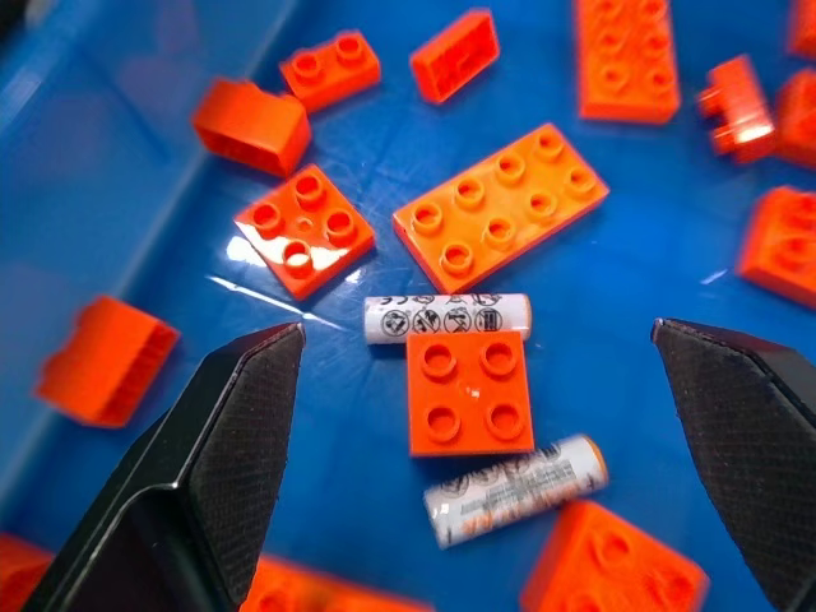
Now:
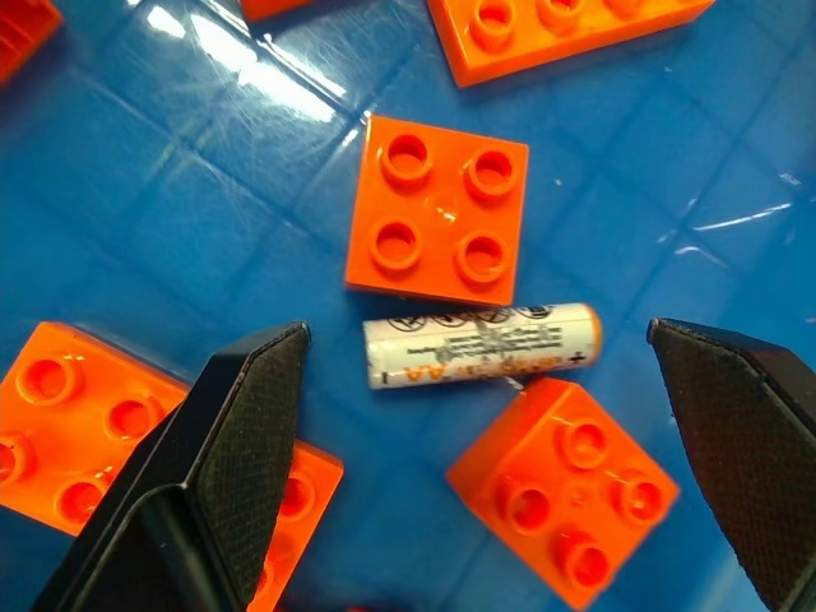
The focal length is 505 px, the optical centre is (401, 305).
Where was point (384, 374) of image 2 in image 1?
[449, 532]
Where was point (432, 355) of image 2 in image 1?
[480, 510]
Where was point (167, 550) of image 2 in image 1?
on the gripper
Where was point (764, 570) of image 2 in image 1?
on the gripper
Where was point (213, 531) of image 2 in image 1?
on the gripper
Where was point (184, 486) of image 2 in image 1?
on the gripper
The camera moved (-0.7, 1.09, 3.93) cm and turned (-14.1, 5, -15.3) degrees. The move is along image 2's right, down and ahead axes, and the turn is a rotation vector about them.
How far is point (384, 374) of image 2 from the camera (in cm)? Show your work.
Match in image 1: (449, 532)
Lens distortion: small
With the camera's turn undone = (449, 532) rotated by (14.1, -5, 15.3) degrees = (362, 395)
Shift in x = 362 - 384 = -22 px
Pixels from centre = 362 - 401 = -39 px
Depth = (focal length * move right - pixels from centre * move ahead) / shift = (505 * (-0.7) - (-39) * 3.93) / (-22) = (-353.5 - (-153.27)) / (-22) = -200.23 / (-22) = 9.1 cm
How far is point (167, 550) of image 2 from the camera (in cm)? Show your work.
Match in image 1: it moves with the camera, so can't triangulate
Estimated depth ≈ 5.8 cm
